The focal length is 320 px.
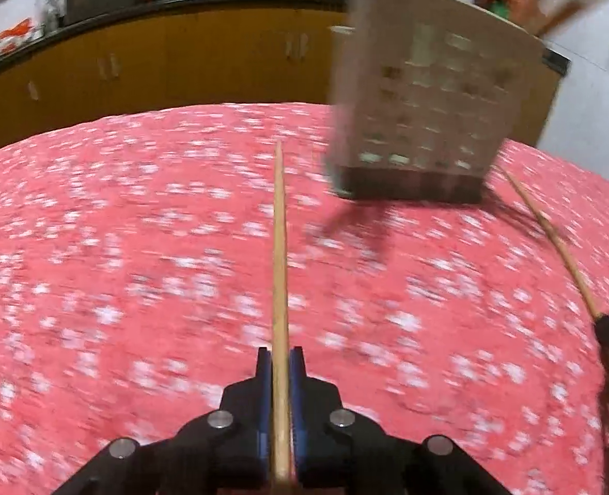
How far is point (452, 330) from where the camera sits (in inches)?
5.66

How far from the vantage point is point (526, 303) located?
16.1cm

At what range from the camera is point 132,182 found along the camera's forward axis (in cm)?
20.6

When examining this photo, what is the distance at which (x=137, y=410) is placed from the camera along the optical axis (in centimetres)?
10.2

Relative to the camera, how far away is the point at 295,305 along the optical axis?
14.7cm

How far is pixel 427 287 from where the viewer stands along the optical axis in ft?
0.532

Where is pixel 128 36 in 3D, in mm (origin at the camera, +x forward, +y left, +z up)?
(889, 648, 845)

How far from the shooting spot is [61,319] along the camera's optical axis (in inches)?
4.88

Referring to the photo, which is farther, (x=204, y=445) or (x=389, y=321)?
(x=389, y=321)

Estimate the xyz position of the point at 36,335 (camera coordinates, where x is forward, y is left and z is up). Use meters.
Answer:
(0.115, 0.137, -0.042)

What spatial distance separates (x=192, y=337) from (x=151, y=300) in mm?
31

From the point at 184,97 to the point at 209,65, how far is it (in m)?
0.178

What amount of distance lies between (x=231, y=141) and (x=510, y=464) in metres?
0.287

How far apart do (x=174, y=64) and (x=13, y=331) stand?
49.30 inches

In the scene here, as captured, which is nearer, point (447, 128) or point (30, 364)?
point (30, 364)

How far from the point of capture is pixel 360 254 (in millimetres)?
173

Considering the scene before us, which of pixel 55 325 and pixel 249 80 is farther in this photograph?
pixel 249 80

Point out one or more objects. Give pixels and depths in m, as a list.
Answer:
- red flowered tablecloth (74, 279): 0.143 m
- utensil holder (426, 108): 0.166 m
- chopstick (279, 273): 0.142 m
